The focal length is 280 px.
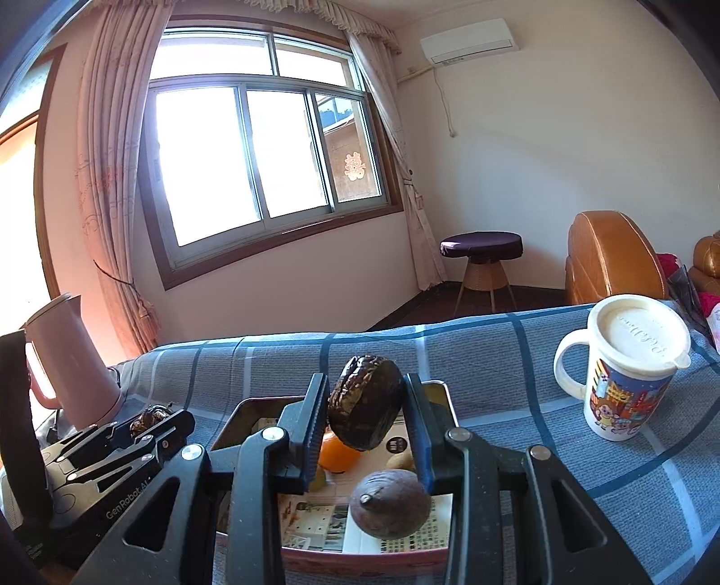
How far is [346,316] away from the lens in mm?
1819

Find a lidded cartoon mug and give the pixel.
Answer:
[630,378]

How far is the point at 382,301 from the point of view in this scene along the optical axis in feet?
6.826

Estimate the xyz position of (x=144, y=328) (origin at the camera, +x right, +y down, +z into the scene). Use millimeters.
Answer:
(-831, 70, 808)

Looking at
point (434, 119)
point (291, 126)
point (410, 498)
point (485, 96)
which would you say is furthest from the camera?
point (434, 119)

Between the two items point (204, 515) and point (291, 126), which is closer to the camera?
point (204, 515)

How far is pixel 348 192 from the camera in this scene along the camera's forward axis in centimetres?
188.3

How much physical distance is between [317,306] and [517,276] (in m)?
1.692

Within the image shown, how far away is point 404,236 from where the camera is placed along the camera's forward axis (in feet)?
7.341

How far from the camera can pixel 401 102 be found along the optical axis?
6.574 ft

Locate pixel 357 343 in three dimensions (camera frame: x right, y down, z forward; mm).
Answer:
(-6, 36, 301)

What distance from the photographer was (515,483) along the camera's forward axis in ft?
0.200

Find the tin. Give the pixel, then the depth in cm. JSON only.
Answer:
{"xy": [239, 416], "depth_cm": 24.0}

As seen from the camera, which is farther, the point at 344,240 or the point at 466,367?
the point at 344,240

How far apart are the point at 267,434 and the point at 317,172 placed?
1.858m

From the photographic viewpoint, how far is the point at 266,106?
127.5cm

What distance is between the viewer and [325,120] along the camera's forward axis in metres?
1.624

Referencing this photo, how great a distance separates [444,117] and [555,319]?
2.371 meters

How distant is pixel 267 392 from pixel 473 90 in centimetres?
250.8
